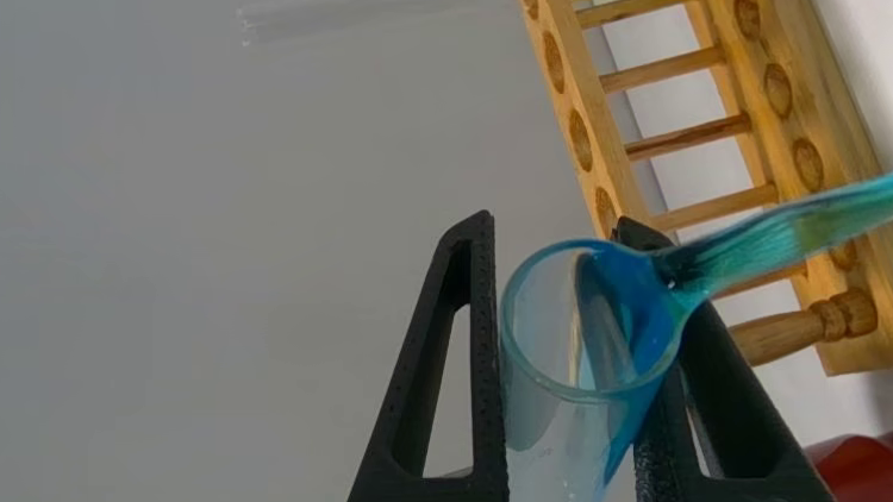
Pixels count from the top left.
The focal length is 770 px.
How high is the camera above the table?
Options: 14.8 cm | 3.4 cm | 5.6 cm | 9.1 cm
14.8 cm
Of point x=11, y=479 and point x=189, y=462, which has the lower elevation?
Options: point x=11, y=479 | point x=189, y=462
point x=189, y=462
